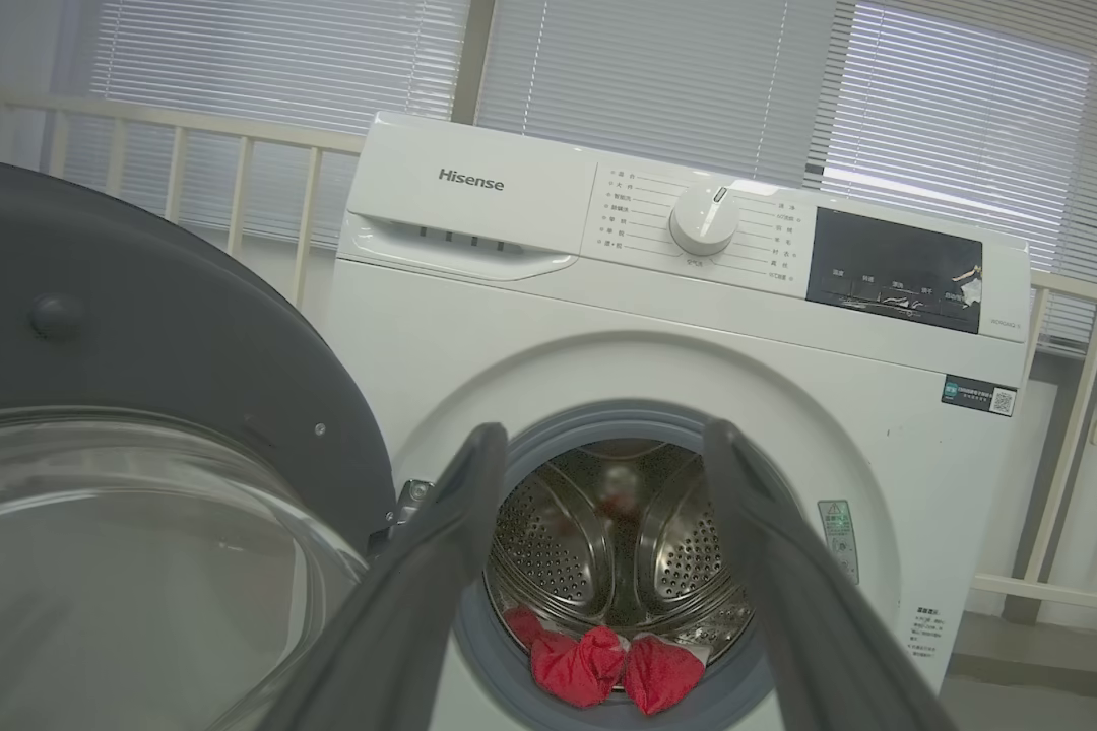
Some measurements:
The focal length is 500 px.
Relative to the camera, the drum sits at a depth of 78.8 cm.
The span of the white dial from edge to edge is 5.6 cm.
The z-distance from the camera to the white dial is 39.9 cm.
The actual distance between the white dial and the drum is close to 56.7 cm.
